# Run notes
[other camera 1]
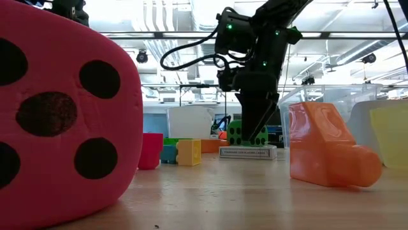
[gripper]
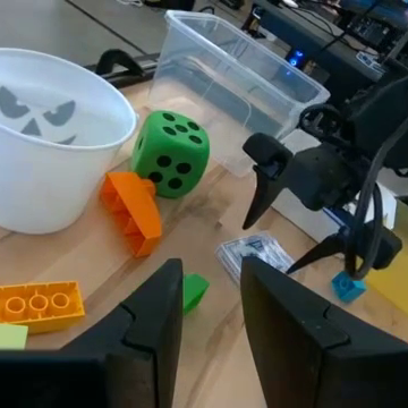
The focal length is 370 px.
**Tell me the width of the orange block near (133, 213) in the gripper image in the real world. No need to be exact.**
Maybe 50 millimeters.

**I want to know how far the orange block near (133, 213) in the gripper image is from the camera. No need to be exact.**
374 millimeters.

